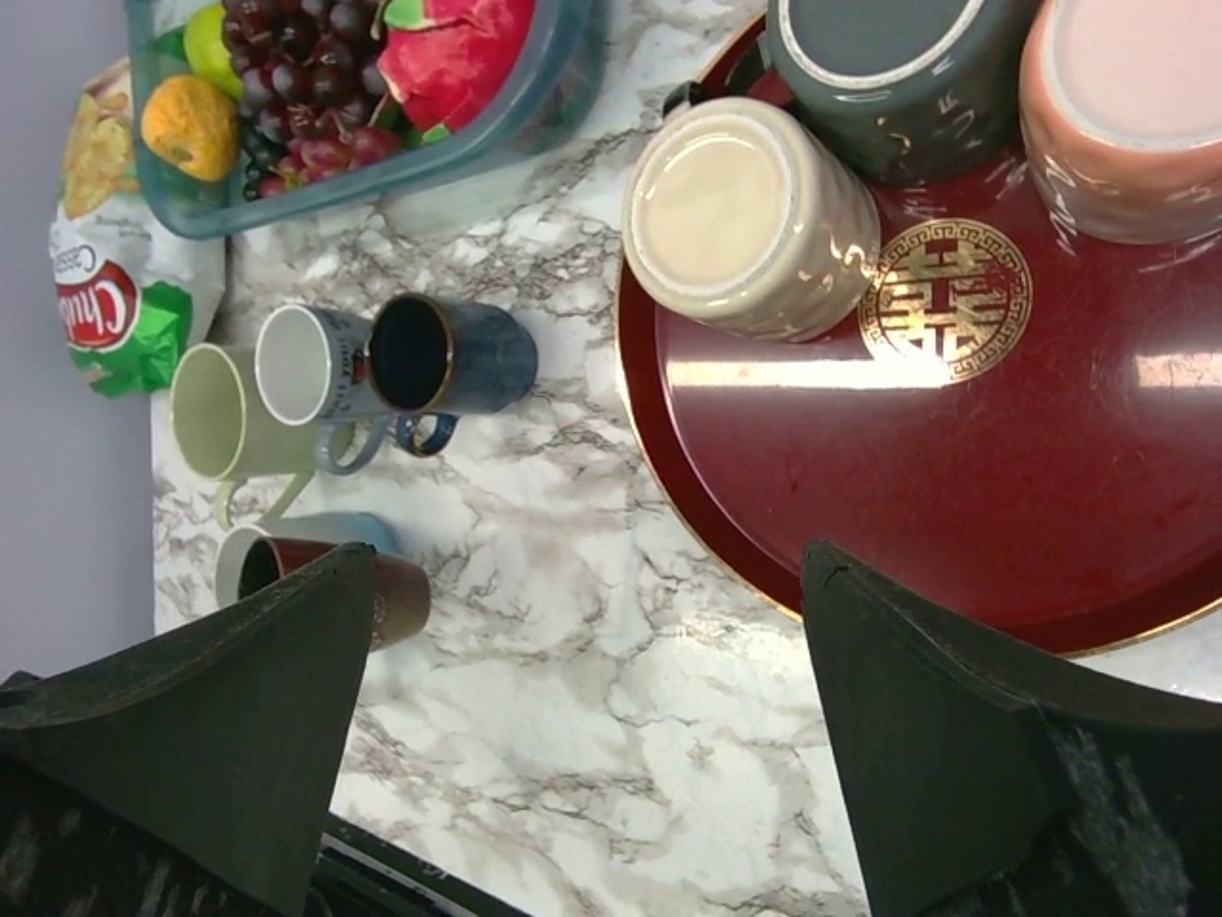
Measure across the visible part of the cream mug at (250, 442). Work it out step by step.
Actual size ≈ 11.1 cm
Edges: (176, 372), (301, 490)
Size in pixels = sqrt((301 - 176)^2 + (490 - 372)^2) = 172 px
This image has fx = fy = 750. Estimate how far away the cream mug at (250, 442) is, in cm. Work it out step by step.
Depth = focal length * actual size / size in pixels = 750 * 11.1 / 172 = 48.4 cm
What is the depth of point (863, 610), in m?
0.109
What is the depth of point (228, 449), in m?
0.510
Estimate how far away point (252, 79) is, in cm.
39.7
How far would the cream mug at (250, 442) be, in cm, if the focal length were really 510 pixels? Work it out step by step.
Depth = focal length * actual size / size in pixels = 510 * 11.1 / 172 = 32.9 cm
